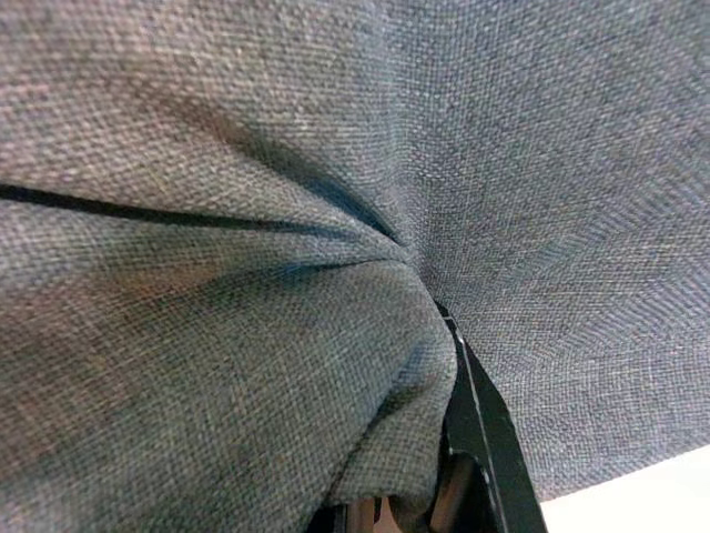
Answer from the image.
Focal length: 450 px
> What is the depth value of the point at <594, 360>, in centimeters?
9.5 centimeters
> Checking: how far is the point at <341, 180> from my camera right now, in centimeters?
6.8 centimeters
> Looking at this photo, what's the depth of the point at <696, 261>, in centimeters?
8.0 centimeters
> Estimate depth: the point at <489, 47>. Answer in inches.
2.6 inches
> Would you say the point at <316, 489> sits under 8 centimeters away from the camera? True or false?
True
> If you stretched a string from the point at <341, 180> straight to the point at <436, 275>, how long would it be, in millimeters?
36 millimeters
